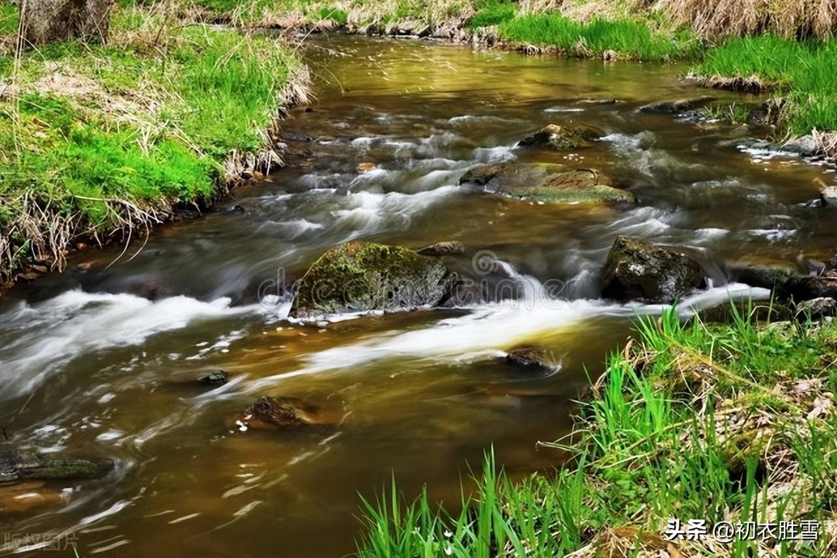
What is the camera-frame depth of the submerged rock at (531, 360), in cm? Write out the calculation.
Edge pixels: (504, 357), (553, 365)
True span across the view: about 30.0 cm
Span in pixels = sqrt((553 - 504)^2 + (365 - 357)^2) = 50 px
Focal length: about 770 px
Depth = focal length * true span / span in pixels = 770 * 30.0 / 50 = 462.0 cm
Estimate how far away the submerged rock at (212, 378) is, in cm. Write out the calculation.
Edge pixels: (197, 380), (229, 378)
True span across the view: about 19.0 cm
Span in pixels = sqrt((229 - 197)^2 + (380 - 378)^2) = 32 px
Depth = focal length * true span / span in pixels = 770 * 19.0 / 32 = 457.2 cm
